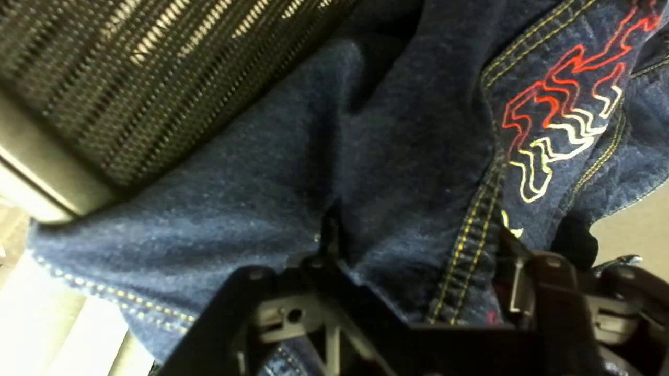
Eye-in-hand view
(1) The spot at (x=43, y=340): more than 100 centimetres from the lens or not?
Solution: No.
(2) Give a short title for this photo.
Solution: Gripper handling a denim garment
(3) distance from camera to the spot at (x=606, y=80) in centimeters?
Solution: 19.6
(4) distance camera the cloth at (x=402, y=172)
Give it in centimeters.
Solution: 13.2
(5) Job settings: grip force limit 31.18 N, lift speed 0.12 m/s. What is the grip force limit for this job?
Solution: 31.18 N
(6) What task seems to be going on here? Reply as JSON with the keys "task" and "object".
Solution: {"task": "handling a garment beside a mesh surface", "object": "dark blue denim garment"}
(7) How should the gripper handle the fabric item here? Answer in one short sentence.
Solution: Pinch a fold of the fabric firmly and lift slowly so it doesn't snag.
